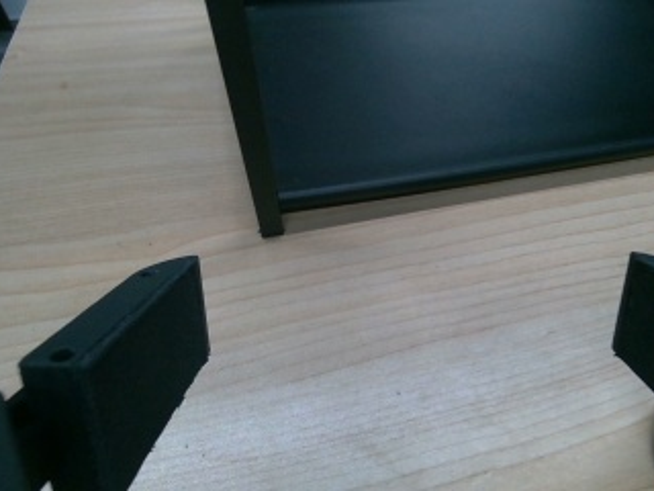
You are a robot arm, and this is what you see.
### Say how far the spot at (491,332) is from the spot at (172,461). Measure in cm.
15.0 centimeters

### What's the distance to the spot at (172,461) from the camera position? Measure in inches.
7.0 inches

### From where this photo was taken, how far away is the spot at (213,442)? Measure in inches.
7.2 inches

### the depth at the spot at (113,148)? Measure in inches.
11.8 inches

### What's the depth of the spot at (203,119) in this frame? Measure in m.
0.316 meters

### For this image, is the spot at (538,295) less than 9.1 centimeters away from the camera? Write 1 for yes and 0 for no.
0

